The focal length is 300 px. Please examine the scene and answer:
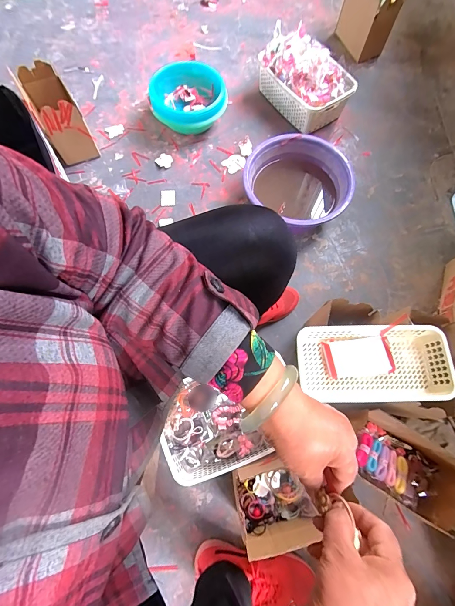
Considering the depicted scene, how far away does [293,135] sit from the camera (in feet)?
2.764

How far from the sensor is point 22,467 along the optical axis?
15.7 cm

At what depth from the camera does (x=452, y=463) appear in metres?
0.549

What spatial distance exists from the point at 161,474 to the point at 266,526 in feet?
0.817

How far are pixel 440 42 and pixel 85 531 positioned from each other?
5.695 feet

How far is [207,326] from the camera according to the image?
26.4 cm

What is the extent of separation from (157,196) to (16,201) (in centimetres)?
79.5

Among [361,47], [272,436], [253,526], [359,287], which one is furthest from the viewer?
[361,47]

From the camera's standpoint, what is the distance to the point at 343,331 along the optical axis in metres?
0.553

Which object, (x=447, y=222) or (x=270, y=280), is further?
(x=447, y=222)

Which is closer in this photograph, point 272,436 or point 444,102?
point 272,436

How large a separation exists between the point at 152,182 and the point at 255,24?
2.613 feet

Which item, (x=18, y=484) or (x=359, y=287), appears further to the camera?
(x=359, y=287)

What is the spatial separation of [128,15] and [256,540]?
5.605ft

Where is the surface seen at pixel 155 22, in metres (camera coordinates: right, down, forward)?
(-0.278, -1.089, 1.168)

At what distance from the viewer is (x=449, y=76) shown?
109.1 cm

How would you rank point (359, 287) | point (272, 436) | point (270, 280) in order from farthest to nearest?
point (359, 287) > point (270, 280) > point (272, 436)

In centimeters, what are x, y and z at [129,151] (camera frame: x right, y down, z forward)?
(-31.2, -48.3, 96.2)

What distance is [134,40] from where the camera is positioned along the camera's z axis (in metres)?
1.141

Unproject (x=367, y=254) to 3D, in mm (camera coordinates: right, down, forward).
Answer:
(398, -137, 857)

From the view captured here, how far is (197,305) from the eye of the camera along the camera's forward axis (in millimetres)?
269

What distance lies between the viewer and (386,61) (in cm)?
112.0

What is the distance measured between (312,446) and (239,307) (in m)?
0.134
